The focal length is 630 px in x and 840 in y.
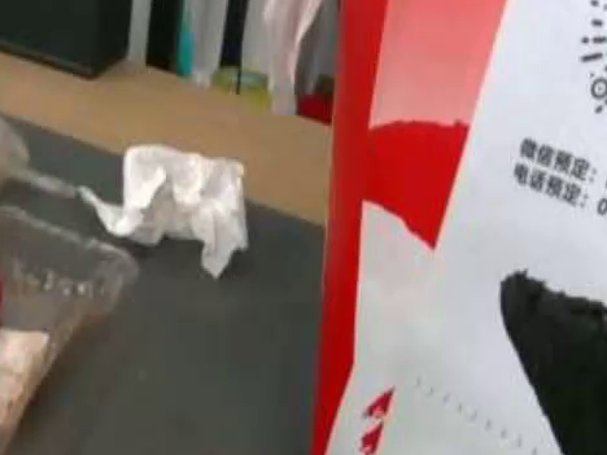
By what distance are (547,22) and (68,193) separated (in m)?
0.364

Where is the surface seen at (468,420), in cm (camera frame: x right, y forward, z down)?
(5.5, 22.3, 5.0)

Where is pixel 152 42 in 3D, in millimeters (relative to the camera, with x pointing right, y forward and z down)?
(-230, 958, -211)

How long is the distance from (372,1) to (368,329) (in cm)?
9.4

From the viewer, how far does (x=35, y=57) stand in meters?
0.722

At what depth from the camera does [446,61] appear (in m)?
0.219

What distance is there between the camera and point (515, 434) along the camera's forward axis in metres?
0.218

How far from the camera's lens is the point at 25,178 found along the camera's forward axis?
459mm

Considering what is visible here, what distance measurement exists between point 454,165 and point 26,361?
219 millimetres

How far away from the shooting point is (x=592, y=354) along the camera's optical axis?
0.105 m

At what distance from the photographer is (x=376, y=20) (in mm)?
251

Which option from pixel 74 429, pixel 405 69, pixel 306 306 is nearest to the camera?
pixel 405 69

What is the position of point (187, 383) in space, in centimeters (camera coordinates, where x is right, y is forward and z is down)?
(-6.6, 35.2, 6.6)

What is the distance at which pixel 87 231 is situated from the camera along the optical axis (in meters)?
0.441

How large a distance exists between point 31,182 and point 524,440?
377mm

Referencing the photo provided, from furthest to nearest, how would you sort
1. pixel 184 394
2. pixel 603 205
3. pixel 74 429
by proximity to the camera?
1. pixel 184 394
2. pixel 74 429
3. pixel 603 205

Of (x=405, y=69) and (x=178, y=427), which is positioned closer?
(x=405, y=69)

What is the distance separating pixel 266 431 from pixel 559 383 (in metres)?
0.247

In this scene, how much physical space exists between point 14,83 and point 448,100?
1.871 ft

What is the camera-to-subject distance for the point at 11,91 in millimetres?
632

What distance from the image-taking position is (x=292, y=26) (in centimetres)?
30.8

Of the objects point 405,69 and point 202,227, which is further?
point 202,227
